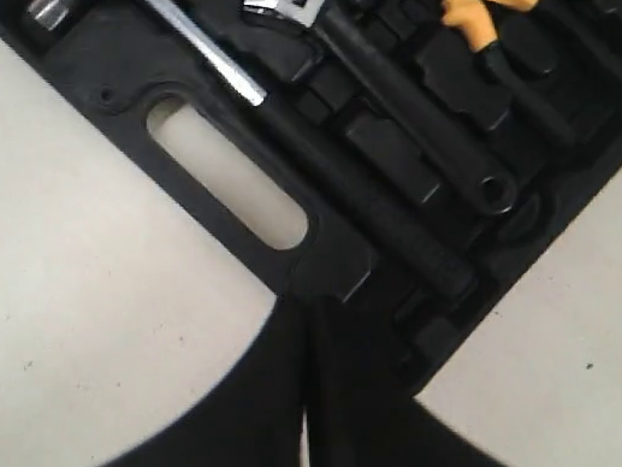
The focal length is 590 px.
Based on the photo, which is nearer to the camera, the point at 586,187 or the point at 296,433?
the point at 296,433

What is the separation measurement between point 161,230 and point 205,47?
0.094m

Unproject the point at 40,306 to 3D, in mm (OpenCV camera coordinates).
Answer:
(-135, 36, 297)

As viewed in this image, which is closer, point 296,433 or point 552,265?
point 296,433

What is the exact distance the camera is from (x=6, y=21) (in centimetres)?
26.2

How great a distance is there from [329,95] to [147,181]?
101 millimetres

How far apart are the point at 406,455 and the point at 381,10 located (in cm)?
24.8

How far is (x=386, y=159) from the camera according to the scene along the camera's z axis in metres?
0.276

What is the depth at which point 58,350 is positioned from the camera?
29.8cm

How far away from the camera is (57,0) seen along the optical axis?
0.263 metres

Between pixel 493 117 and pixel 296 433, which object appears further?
pixel 493 117

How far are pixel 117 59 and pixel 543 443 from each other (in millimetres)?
281

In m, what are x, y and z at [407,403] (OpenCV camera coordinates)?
(0.013, 0.022, 0.081)

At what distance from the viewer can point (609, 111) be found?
0.292m

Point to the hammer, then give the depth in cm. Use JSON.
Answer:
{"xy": [197, 41], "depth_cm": 26.3}

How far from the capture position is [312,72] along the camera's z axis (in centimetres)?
27.6

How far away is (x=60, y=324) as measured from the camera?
0.298 meters

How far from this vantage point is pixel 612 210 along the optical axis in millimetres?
313
